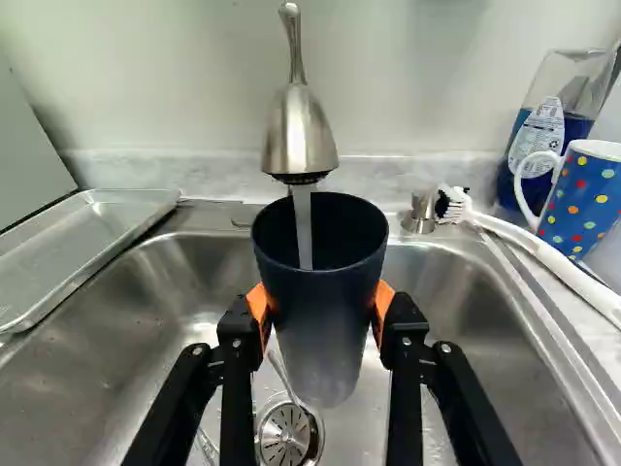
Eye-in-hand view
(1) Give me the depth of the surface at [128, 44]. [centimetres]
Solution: 37.0 cm.
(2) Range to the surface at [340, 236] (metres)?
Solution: 0.170 m.
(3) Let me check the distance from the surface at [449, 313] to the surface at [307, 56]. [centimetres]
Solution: 46.2 cm.
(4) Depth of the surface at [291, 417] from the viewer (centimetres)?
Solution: 35.9 cm.
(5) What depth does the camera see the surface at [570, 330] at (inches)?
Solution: 9.1 in.
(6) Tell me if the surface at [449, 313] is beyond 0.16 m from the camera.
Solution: Yes.
